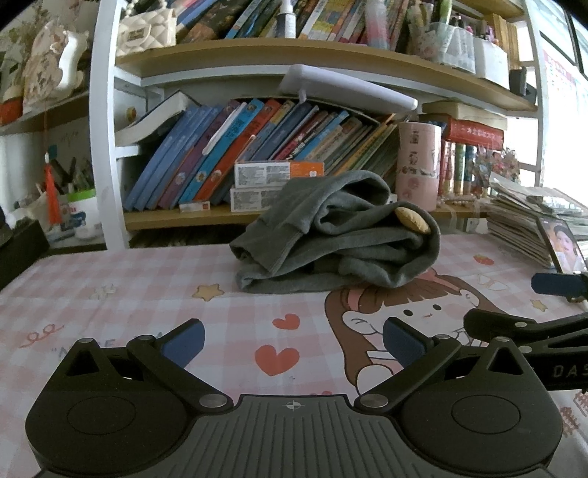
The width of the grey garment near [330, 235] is 12 centimetres.
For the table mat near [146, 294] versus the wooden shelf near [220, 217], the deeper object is the wooden shelf.
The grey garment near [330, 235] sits 28 centimetres from the camera.
